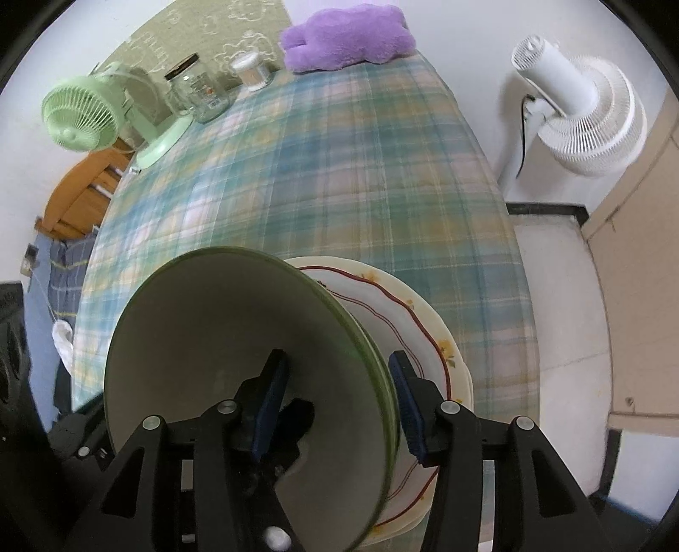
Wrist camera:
1. point 231,385 further from lens than point 260,91
No
2. I'm trying to tell which is farther from the camera, point 552,205 or point 452,155. Answer in a sentence.
Point 552,205 is more distant.
3. Check: point 299,313 nearer than 200 mm to camera?
Yes
4. distance camera point 422,241
Tell me briefly.
203 mm or so.
5. How far apart, point to point, are point 299,313 and point 422,241? Answer in a sentence.
That's roughly 145 mm.
6. At what distance from the camera does point 146,384 appear? Answer in a sentence.
Point 146,384 sits about 101 mm away.
7. How far apart, point to point, are point 552,205 and point 260,91? Tell me briefly.
roughly 1125 mm
